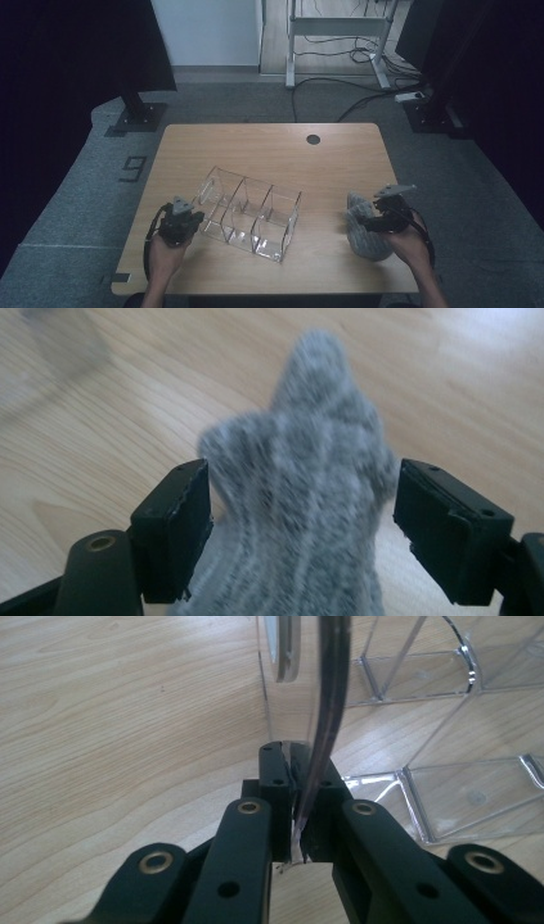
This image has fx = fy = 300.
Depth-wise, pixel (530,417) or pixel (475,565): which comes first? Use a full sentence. Between pixel (530,417) and pixel (475,565), the one that comes first in depth is pixel (475,565).
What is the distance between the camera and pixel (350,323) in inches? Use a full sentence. Relative to the camera, pixel (350,323) sits at a depth of 9.4 inches.
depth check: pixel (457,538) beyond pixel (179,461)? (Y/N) N
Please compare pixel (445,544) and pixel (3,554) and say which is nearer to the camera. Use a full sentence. Of the two, pixel (445,544) and pixel (3,554), the one nearest the camera is pixel (445,544).
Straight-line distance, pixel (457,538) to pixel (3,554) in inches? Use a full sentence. The straight-line distance between pixel (457,538) and pixel (3,554) is 8.9 inches.
